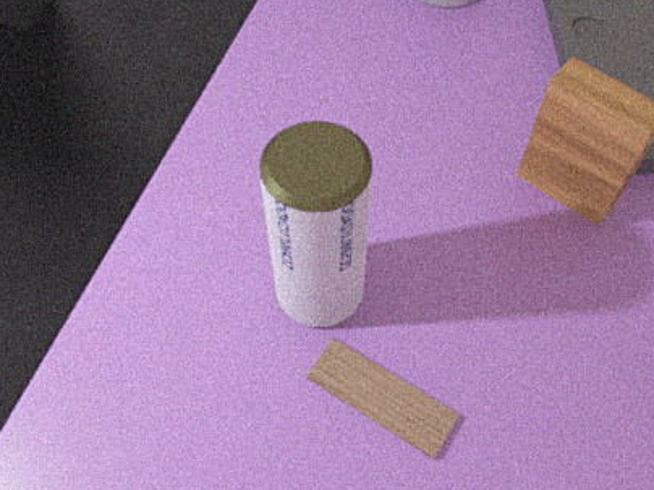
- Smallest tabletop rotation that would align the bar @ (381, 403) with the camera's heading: 56 deg
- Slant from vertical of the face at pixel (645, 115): 90 deg
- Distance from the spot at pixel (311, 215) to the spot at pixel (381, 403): 0.14 m
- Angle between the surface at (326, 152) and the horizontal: 0 deg
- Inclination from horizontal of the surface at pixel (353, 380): 0 deg
